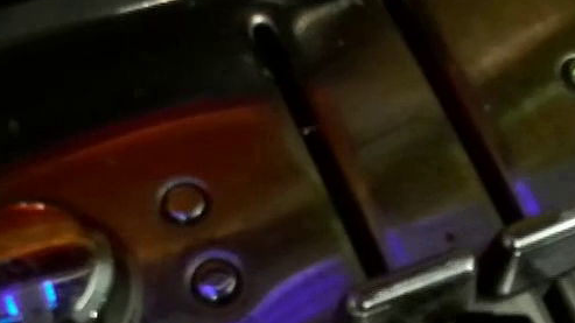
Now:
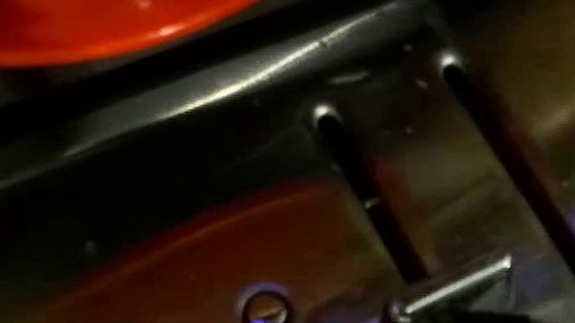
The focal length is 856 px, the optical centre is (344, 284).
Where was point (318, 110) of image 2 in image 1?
[255, 18]
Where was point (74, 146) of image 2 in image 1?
[4, 32]
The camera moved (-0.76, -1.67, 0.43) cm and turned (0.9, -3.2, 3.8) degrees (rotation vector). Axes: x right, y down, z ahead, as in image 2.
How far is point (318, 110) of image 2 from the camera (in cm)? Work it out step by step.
Match in image 1: (255, 18)
Lens distortion: small
Corrected for the turn = (255, 18) rotated by (-0.9, 3.2, -3.8) degrees = (287, 39)
Disparity in y = 39 − 110 = -71 px
Pixels from centre = 39 − 284 = -245 px
Depth = (focal length × move down − pixels from centre × move ahead) ÷ disparity = (856 × (-1.67) − (-245) × 0.43) ÷ (-71) = (-1429.52 − (-105.35)) ÷ (-71) = -1324.17 ÷ (-71) = 18.7 cm
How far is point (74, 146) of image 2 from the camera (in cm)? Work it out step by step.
Match in image 1: (4, 32)
Lens distortion: small
Corrected for the turn = (4, 32) rotated by (-0.9, 3.2, -3.8) degrees = (45, 72)
Disparity in y = 72 − 146 = -74 px
Pixels from centre = 72 − 284 = -212 px
Depth = (focal length × move down − pixels from centre × move ahead) ÷ disparity = (856 × (-1.67) − (-212) × 0.43) ÷ (-74) = (-1429.52 − (-91.16)) ÷ (-74) = -1338.36 ÷ (-74) = 18.1 cm
